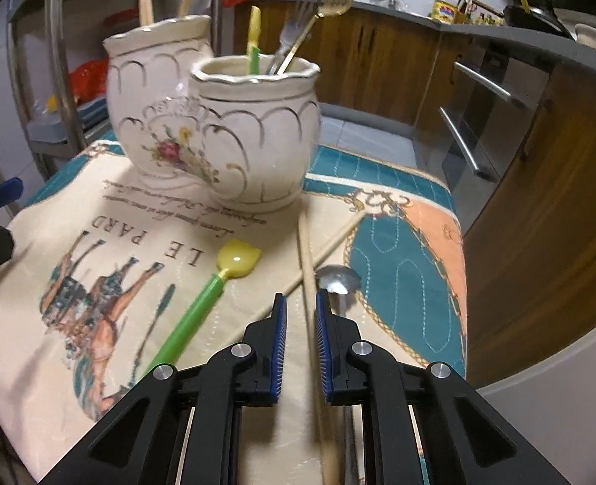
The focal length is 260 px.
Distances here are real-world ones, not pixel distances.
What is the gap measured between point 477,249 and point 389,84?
3.746 feet

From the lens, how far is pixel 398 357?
0.121m

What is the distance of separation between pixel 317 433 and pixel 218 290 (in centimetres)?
9.2

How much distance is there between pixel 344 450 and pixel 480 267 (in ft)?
1.768

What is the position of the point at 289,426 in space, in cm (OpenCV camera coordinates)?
(-0.4, 8.5, 9.7)

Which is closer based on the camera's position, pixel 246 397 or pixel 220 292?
pixel 246 397

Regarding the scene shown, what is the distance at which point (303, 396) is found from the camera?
0.107 m

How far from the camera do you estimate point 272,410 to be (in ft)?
0.333

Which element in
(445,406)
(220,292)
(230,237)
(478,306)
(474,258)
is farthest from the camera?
(474,258)

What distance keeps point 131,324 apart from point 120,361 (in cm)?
2.4

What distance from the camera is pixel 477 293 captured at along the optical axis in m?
0.449

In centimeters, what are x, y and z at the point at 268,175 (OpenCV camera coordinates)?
(-1.8, -4.0, 14.9)

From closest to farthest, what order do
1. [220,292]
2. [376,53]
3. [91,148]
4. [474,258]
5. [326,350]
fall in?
[326,350]
[220,292]
[91,148]
[474,258]
[376,53]

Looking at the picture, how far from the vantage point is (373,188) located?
0.681 feet

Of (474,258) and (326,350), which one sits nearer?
(326,350)

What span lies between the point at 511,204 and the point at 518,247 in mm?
100

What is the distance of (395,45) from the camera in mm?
1001

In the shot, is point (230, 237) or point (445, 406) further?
point (230, 237)

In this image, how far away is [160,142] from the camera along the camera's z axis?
150 mm

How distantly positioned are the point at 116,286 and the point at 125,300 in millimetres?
14

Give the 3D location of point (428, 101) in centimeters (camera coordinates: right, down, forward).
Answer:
(69.6, -75.1, 109.2)

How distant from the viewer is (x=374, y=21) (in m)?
0.932

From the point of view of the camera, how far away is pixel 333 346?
8.3cm
